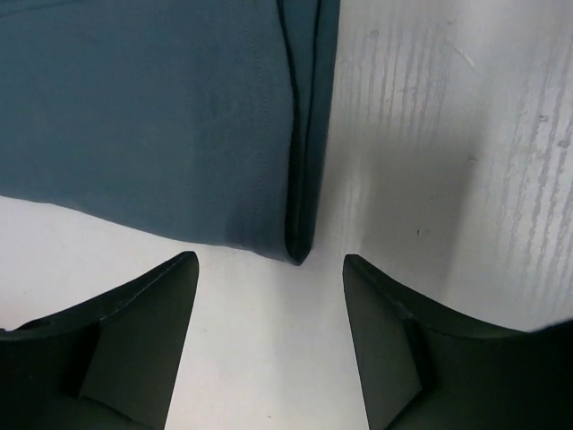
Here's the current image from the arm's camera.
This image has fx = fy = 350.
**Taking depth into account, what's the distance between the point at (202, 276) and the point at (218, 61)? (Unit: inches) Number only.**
4.9

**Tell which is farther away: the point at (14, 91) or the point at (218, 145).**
point at (14, 91)

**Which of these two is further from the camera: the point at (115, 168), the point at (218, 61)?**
point at (115, 168)

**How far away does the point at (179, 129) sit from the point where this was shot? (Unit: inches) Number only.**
7.1

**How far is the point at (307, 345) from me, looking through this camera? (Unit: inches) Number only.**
7.8

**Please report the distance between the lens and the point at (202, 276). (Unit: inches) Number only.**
8.5

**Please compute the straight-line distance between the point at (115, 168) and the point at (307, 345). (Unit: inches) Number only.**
6.0

